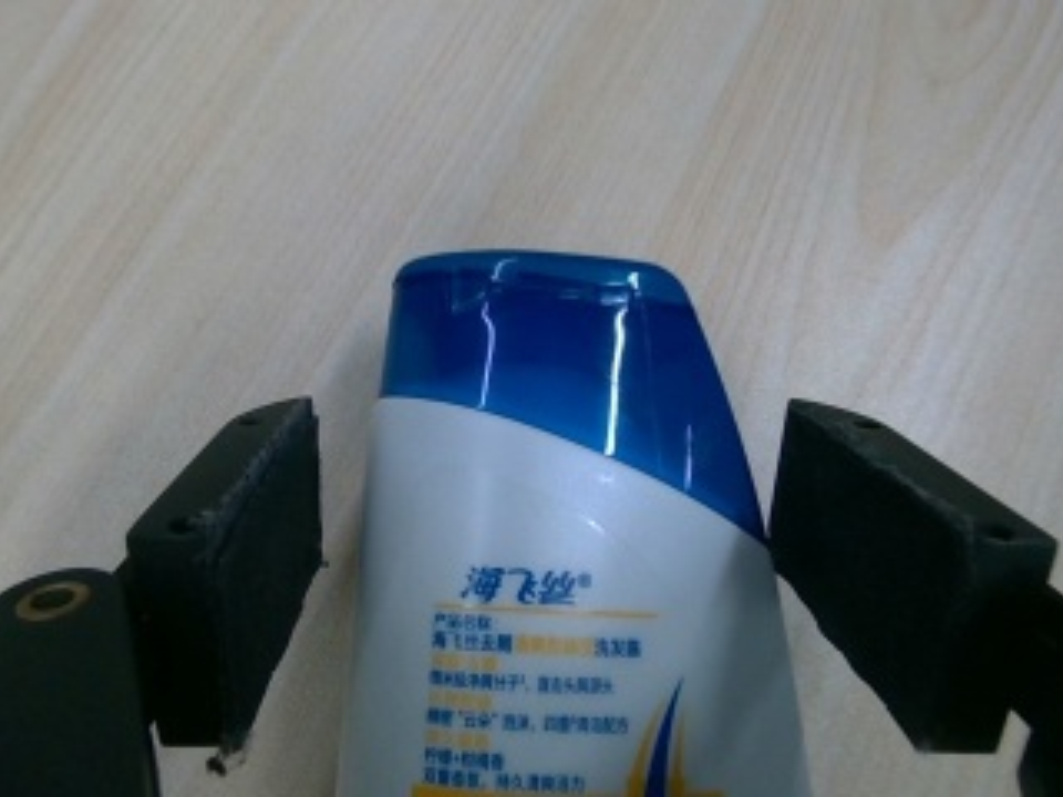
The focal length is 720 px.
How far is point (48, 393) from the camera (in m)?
0.124
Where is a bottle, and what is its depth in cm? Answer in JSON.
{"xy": [576, 672], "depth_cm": 7.9}
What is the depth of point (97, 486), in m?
0.120
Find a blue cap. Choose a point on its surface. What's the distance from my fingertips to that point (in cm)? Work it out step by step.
Where the fingertips would meet: at (546, 446), depth: about 11.4 cm
Blue cap: at (546, 340), depth: about 9.0 cm
Ahead = object depth - fingertip depth = 9.0 - 11.4 = -2.4 cm
Right of the fingertips: about -0.2 cm
Down from the fingertips: about -1.5 cm
Distance = sqrt(ahead^2 + right^2 + down^2) = sqrt((-2.4)^2 + (-0.2)^2 + (-1.5)^2) = 2.8 cm
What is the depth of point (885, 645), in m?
0.073
